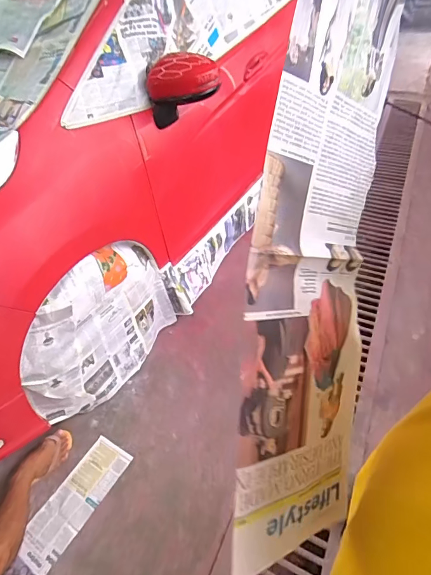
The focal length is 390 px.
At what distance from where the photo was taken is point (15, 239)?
138.4 cm

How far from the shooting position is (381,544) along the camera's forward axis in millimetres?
342

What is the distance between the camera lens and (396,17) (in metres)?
0.348

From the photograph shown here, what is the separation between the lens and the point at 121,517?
4.109 ft

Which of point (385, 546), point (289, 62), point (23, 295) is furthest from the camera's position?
point (23, 295)

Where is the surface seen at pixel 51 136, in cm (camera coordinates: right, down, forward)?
(-52.5, -48.4, 120.3)

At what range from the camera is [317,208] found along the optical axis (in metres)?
0.350

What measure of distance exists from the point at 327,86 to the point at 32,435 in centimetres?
139.7

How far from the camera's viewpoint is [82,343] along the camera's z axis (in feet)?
4.465

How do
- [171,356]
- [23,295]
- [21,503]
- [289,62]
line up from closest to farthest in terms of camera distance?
[289,62]
[21,503]
[23,295]
[171,356]

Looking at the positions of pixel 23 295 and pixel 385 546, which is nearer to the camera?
pixel 385 546

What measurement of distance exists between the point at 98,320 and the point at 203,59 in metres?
1.009

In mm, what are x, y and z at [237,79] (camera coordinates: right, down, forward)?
(113, -1135, 2127)

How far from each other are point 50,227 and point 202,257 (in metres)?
0.782

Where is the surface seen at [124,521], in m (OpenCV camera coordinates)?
(-0.292, 0.742, 1.243)

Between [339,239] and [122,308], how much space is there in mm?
1230

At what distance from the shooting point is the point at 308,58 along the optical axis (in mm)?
296

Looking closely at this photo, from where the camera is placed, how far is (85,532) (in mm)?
1237

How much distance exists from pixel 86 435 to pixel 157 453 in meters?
0.284

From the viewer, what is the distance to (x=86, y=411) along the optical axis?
1.515 meters

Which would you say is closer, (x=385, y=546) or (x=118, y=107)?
(x=385, y=546)

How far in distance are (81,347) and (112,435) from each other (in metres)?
0.370

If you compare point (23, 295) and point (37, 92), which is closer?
point (37, 92)
